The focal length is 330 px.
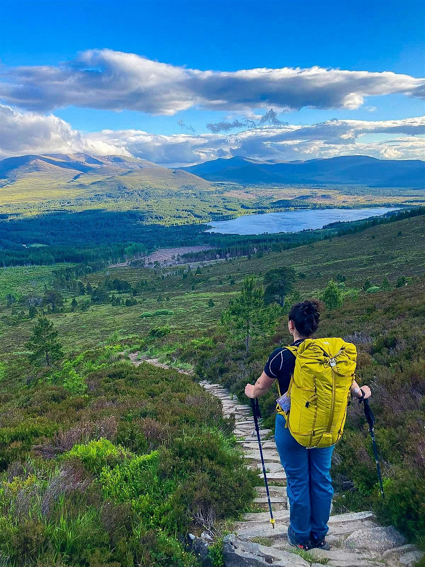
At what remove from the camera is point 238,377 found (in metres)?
12.7

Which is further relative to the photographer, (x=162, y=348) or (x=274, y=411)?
(x=162, y=348)

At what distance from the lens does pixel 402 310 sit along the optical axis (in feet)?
43.6

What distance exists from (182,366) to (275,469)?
1198 centimetres

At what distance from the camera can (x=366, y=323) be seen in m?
13.7

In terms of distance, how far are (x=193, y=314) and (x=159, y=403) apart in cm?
4323

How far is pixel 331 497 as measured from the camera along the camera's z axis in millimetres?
3961

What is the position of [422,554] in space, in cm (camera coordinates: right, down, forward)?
(230, 297, 358)

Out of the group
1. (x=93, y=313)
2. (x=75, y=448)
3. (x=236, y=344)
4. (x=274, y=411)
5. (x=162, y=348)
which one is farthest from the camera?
(x=93, y=313)

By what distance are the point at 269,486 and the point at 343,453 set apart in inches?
54.2

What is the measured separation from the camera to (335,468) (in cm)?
539

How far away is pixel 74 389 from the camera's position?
12.2m

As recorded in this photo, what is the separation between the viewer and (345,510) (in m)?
4.71

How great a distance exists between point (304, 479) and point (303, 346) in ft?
5.55

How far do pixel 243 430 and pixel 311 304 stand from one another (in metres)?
5.48

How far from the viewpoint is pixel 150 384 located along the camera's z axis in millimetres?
11477

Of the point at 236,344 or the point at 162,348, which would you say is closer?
the point at 236,344

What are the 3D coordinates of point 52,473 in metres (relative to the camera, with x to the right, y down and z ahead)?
(-2.40, 2.85, 4.90)

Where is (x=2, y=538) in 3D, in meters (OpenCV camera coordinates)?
(-2.25, 2.74, 3.51)

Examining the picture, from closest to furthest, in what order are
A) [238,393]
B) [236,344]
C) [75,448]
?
[75,448], [238,393], [236,344]

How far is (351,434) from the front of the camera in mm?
5832

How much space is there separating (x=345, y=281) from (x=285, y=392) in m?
59.4

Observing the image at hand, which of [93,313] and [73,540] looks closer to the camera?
[73,540]
